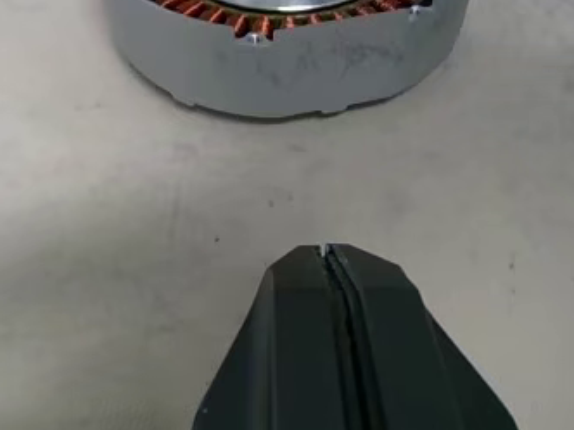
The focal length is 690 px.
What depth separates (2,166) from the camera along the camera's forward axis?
0.488 ft

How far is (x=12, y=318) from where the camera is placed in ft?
0.42

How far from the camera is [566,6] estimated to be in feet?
0.59

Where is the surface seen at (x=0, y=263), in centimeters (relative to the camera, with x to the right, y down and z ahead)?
(-5.7, 1.0, 13.4)

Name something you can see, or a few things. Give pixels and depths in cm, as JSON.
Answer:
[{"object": "motor housing", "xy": [284, 0], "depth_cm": 15.0}]

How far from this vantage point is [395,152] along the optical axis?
6.01 inches

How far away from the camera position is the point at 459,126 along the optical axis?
0.515 ft

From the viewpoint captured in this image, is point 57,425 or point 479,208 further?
point 479,208

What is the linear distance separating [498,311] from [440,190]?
29 mm

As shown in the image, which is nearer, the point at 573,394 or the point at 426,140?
the point at 573,394

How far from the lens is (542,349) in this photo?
12.5 cm

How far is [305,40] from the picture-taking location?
0.14 meters

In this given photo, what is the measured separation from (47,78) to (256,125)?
54 millimetres

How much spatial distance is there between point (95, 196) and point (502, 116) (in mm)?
93

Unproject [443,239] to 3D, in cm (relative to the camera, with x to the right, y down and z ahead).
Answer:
(3.1, 0.5, 13.9)

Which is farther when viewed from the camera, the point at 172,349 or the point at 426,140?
the point at 426,140

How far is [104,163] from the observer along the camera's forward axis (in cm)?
15.0
